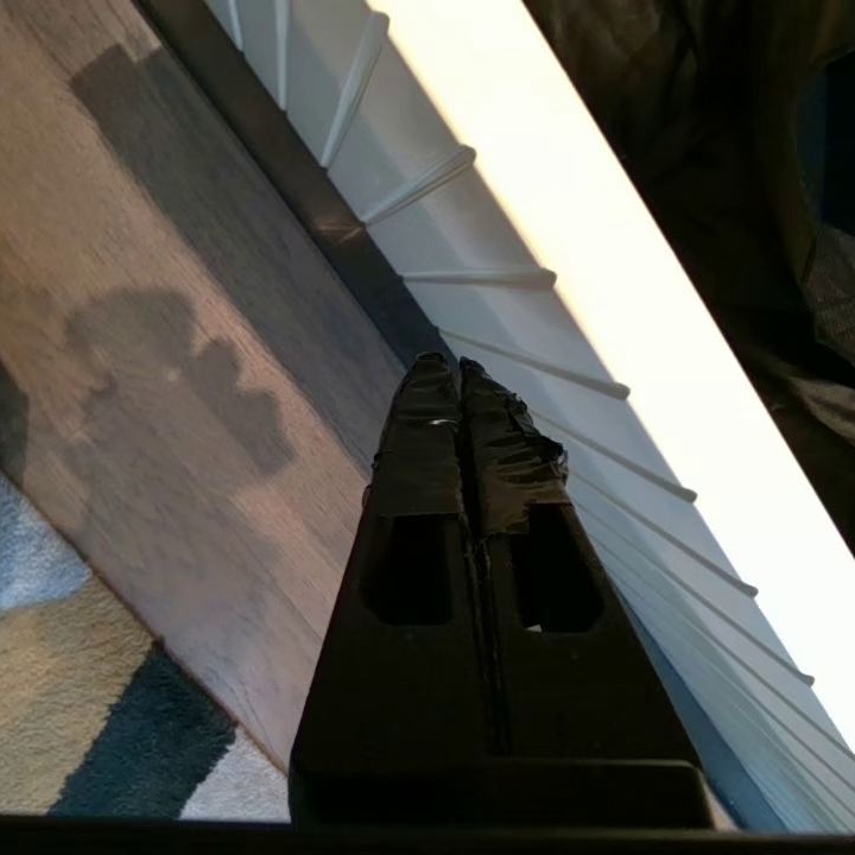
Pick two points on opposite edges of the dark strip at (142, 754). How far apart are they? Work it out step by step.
True span ≈ 8.0 cm
Edge pixels: (104, 728), (194, 790)
Span in the image = sqrt((194 - 104)^2 + (790 - 728)^2) = 109 px
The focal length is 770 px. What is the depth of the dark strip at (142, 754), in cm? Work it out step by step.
Distance = focal length * true span / span in the image = 770 * 8.0 / 109 = 56.5 cm
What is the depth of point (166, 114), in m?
0.48
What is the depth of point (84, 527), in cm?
51.7
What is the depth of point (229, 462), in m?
0.52
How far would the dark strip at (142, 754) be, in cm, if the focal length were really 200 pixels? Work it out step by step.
Distance = focal length * true span / span in the image = 200 * 8.0 / 109 = 14.7 cm
